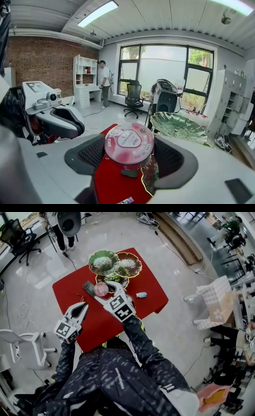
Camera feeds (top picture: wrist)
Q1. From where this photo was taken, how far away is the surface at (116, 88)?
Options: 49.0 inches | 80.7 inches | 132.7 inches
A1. 132.7 inches

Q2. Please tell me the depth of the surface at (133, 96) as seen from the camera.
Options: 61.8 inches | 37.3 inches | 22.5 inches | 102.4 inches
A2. 102.4 inches

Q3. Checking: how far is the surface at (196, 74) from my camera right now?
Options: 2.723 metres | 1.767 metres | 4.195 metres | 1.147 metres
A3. 1.767 metres

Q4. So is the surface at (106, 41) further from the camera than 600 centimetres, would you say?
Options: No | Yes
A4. No

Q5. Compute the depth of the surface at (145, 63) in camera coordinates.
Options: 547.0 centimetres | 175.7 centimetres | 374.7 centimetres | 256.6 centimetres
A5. 256.6 centimetres

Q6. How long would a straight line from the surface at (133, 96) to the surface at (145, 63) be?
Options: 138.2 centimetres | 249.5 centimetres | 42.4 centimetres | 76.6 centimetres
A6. 138.2 centimetres

